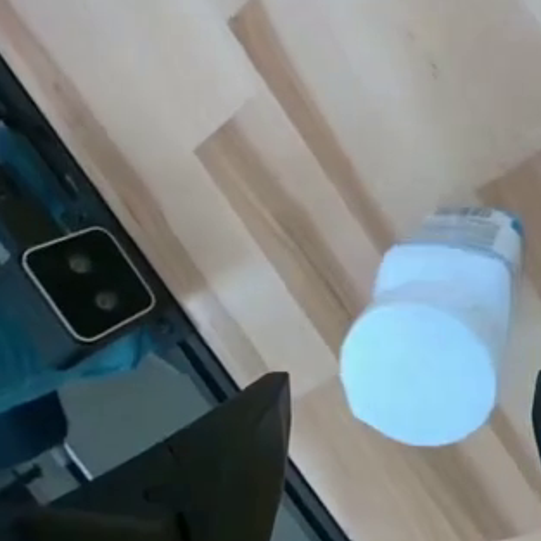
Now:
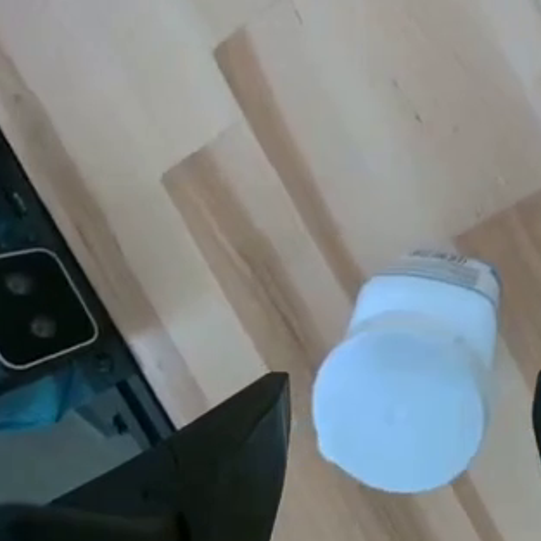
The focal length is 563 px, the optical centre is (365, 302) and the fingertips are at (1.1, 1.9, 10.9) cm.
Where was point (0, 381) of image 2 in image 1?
[75, 352]
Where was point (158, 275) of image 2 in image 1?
[202, 243]
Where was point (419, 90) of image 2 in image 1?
[433, 41]
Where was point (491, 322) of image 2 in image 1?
[507, 284]
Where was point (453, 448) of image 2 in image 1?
[470, 405]
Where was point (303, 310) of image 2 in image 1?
[339, 269]
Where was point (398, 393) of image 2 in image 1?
[418, 359]
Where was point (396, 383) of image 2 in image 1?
[416, 351]
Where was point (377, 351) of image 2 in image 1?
[398, 323]
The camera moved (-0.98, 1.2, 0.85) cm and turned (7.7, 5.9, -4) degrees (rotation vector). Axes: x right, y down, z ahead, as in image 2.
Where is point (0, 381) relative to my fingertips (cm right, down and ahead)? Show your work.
Same point in image 1: (75, 352)
Lens distortion: small
Without the rotation = (75, 352) rotated by (-7.7, -5.9, 4) degrees = (-15, 411)
Shift in y = 411 - 381 = 30 px
Pixels from centre = 411 - 302 = 109 px
Depth = (focal length * move down - pixels from centre * move ahead) / shift = (563 * 1.2 - 109 * 0.85) / 30 = (675.6 - 92.65) / 30 = 582.95 / 30 = 19.4 cm
Right of the camera = (x - centre x) * depth / focal length = (0 - 365) * 19.4 / 563 = -12.6 cm
Down from the camera = (y - centre y) * depth / focal length = (381 - 302) * 19.4 / 563 = 2.7 cm
Offset = (right, down, depth) - fingertips = (-12.6, 2.7, 19.4) - (1.1, 1.9, 10.9) = (-13.7, 0.8, 8.5) cm
If I closed now, would that point be between the fingertips? no
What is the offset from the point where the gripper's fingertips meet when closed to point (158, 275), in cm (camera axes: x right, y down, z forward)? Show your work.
Same point in image 1: (202, 243)
Lens distortion: small
Without the rotation = (202, 243) rotated by (-7.7, -5.9, 4) degrees = (140, 305)
Shift in y = 305 - 275 = 30 px
Pixels from centre = 305 - 302 = 3 px
Depth = (focal length * move down - pixels from centre * move ahead) / shift = (563 * 1.2 - 3 * 0.85) / 30 = (675.6 - 2.55) / 30 = 673.05 / 30 = 22.4 cm
Right of the camera = (x - centre x) * depth / focal length = (158 - 365) * 22.4 / 563 = -8.2 cm
Down from the camera = (y - centre y) * depth / focal length = (275 - 302) * 22.4 / 563 = -1.1 cm
Offset = (right, down, depth) - fingertips = (-8.2, -1.1, 22.4) - (1.1, 1.9, 10.9) = (-9.3, -3.0, 11.5) cm
If I closed now, would that point be between the fingertips? no
